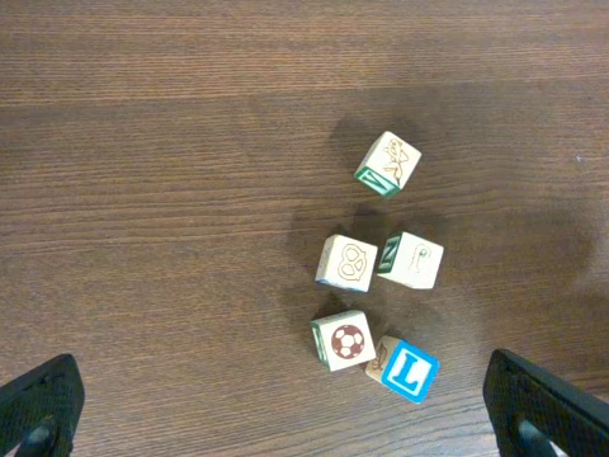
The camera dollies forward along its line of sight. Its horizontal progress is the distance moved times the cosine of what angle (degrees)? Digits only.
76
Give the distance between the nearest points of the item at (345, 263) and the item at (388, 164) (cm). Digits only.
4.1
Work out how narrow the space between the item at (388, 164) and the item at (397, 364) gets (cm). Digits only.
9.5
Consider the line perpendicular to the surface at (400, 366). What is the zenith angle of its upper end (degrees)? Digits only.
2
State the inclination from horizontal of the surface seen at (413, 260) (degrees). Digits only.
1
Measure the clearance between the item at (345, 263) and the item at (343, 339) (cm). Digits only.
1.3
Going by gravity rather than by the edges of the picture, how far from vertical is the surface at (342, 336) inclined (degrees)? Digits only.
88
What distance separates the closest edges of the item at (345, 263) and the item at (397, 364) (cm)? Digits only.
3.5
